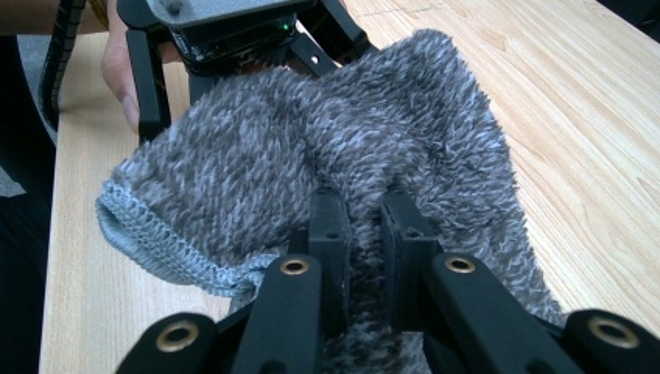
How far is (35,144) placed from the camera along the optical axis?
37.7cm

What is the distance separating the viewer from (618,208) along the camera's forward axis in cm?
25.0

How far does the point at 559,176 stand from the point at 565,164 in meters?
0.016

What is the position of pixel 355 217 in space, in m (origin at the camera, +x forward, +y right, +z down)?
(0.095, 0.007, 0.009)

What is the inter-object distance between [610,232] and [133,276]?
32.0cm

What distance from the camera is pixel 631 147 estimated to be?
0.286 metres

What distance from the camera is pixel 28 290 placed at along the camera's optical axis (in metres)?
0.245

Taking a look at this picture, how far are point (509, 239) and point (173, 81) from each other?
0.292 m

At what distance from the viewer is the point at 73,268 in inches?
7.92

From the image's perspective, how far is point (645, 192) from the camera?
0.260m

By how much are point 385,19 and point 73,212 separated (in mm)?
340

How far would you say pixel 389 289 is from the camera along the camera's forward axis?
0.081 m

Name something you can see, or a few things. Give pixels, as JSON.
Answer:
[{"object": "cloth", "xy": [327, 148]}]

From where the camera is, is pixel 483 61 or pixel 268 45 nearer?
pixel 268 45

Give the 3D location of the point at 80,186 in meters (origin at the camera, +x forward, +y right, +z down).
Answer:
(0.232, -0.172, 0.000)

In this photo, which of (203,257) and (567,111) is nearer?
(203,257)

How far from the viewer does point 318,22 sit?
0.511ft

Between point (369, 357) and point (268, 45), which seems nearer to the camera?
point (369, 357)
